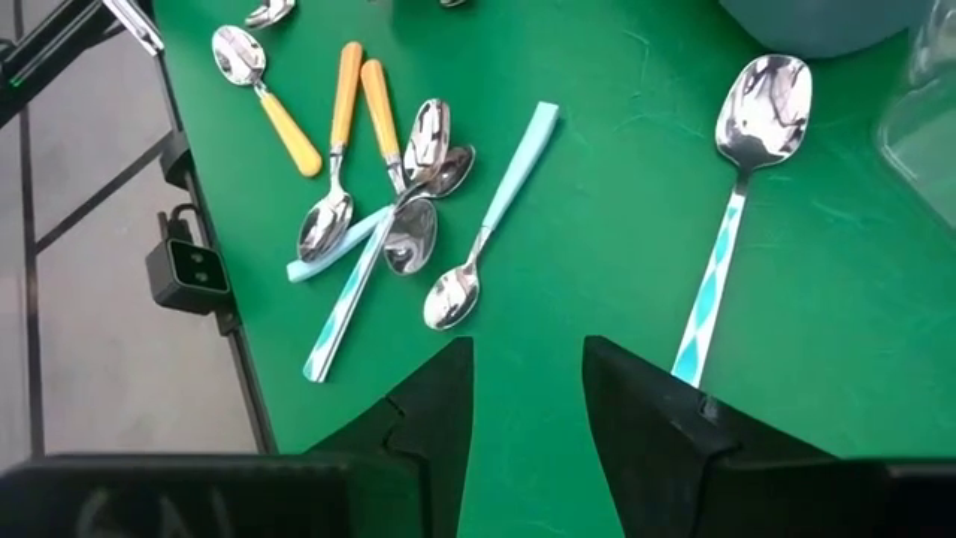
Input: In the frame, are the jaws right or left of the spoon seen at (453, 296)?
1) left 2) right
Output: 2
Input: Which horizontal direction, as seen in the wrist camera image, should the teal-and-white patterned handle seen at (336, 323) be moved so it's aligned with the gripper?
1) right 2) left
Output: 1
